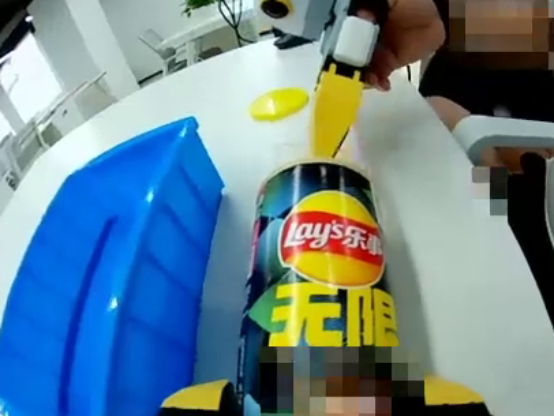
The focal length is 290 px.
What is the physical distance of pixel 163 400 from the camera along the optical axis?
11.3 centimetres

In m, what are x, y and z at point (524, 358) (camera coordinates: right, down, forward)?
(0.127, 0.075, 0.092)

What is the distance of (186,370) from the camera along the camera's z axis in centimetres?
14.2

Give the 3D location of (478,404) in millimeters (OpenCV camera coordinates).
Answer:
(60, 60, 57)

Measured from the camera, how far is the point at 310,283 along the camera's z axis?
0.093 metres

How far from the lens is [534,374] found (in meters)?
0.083

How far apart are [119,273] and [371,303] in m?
0.108

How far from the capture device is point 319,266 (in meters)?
0.097

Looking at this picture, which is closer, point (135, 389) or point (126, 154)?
point (135, 389)

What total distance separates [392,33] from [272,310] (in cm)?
20.2

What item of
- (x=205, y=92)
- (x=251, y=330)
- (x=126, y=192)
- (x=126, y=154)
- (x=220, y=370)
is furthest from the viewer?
(x=205, y=92)

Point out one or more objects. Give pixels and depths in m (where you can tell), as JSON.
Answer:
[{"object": "white table", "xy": [456, 227], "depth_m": 0.160}, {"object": "blue plastic box", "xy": [108, 308]}, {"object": "yellow lid", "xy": [279, 104], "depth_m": 0.323}]

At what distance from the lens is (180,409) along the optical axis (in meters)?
0.072

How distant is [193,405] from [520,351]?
0.518 ft

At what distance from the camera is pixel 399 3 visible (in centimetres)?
15.8

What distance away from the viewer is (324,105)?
150 mm

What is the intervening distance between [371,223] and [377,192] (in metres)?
0.089

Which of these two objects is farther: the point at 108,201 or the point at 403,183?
the point at 108,201
